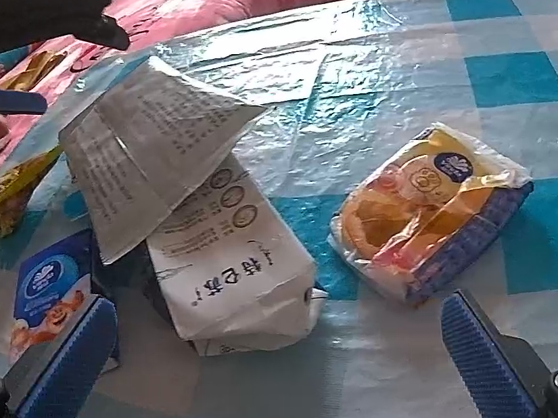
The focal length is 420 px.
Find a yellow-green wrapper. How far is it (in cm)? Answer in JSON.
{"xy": [9, 195], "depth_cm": 24.4}
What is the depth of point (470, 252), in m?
0.140
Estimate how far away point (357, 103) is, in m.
0.241
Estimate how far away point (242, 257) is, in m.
0.150
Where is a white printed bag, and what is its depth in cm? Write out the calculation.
Pixel: (239, 276)
Edges: (170, 317), (289, 228)
Apparent size = √((289 - 170)² + (317 - 228)²) = 149 px
True size ≈ 5.4 cm
Depth = focal length × true size / apparent size = 420 × 5.4 / 149 = 15.2 cm
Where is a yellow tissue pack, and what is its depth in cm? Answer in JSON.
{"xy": [428, 209], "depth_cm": 15.4}
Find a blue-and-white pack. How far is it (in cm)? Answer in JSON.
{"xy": [46, 289], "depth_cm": 17.0}
